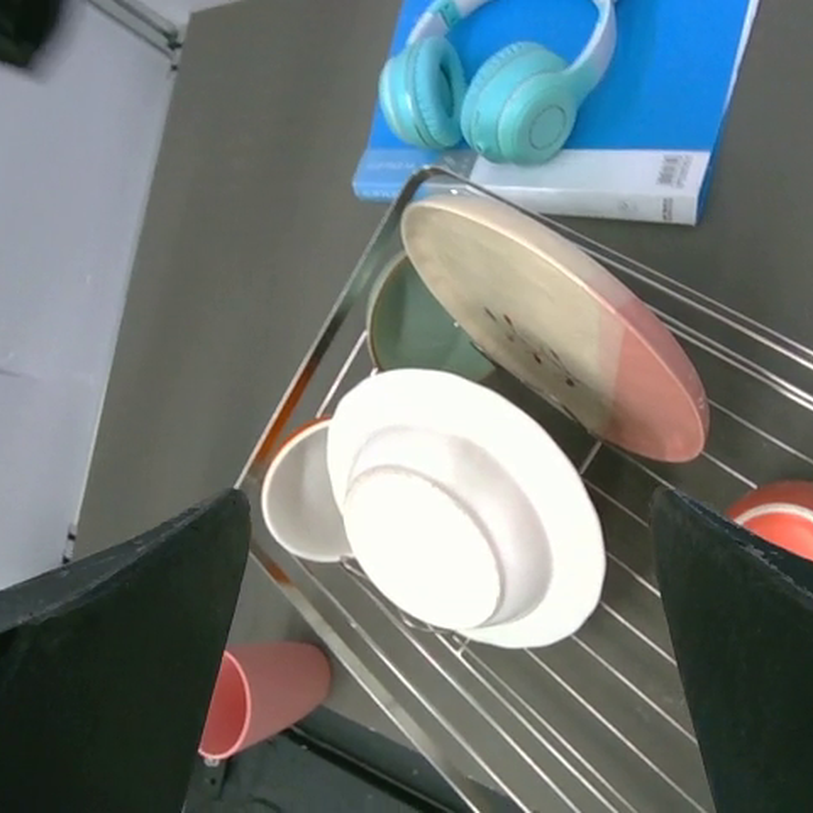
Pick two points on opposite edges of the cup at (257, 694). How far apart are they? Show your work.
True size ≈ 7.4 cm
Opposite edges: (234, 647), (276, 732)
Size in pixels = √((276 − 234)² + (732 − 647)²) = 95 px
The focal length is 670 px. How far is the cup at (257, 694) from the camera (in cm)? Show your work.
Distance = focal length × true size ÷ size in pixels = 670 × 7.4 ÷ 95 = 52.2 cm
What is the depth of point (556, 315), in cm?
34.7
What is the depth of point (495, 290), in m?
0.381
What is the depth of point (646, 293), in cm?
47.7
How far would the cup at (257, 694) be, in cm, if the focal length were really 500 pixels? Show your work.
Distance = focal length × true size ÷ size in pixels = 500 × 7.4 ÷ 95 = 38.9 cm
